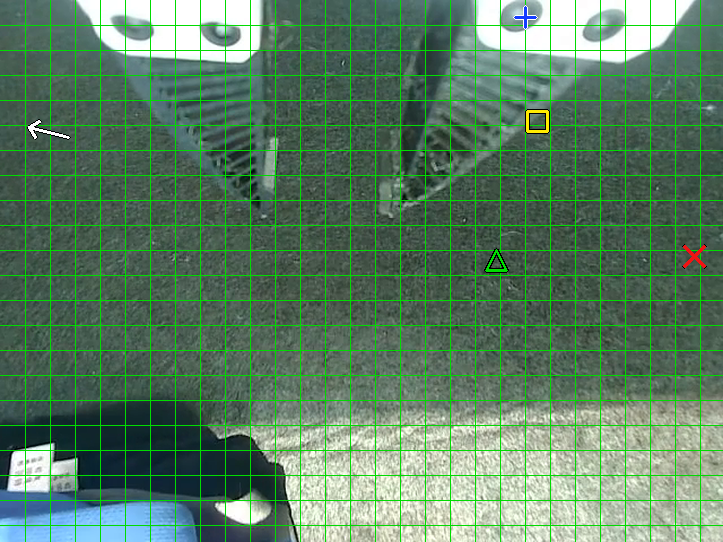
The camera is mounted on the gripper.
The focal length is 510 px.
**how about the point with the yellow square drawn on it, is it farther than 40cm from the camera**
Nope

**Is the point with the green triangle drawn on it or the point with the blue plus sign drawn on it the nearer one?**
point with the blue plus sign drawn on it

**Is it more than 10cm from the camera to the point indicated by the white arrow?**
Yep

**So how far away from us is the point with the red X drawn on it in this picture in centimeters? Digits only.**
23.1

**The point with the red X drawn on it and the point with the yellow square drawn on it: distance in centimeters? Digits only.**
9.3

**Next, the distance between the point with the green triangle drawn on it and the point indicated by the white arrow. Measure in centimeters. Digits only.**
21.1

